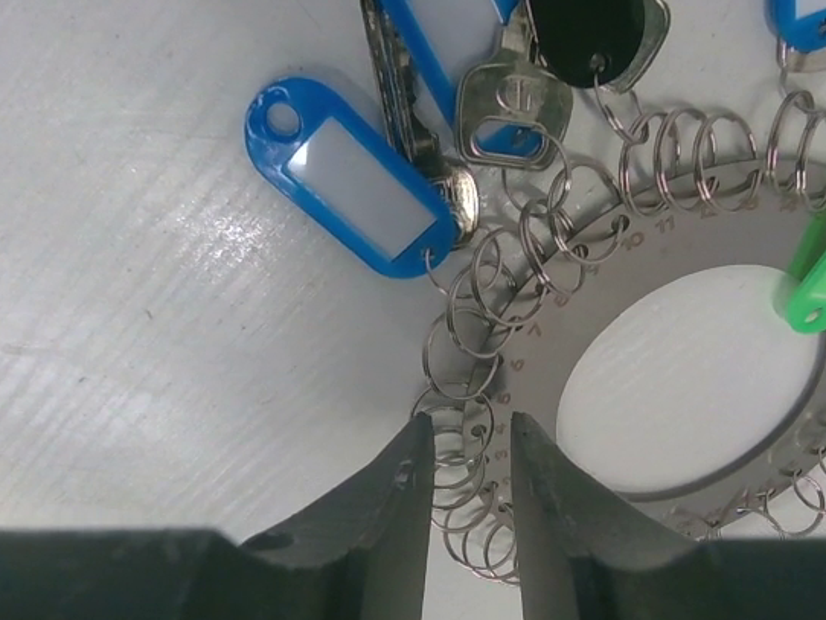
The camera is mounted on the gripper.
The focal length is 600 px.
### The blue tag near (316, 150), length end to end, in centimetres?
4.8 cm.

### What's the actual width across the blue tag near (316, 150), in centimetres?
2.1 cm.

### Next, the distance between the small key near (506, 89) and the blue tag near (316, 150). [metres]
0.039 m.

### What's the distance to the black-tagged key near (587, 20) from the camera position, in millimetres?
111 mm.

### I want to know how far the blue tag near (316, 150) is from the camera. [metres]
0.116 m.

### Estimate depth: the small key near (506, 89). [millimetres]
117 mm.

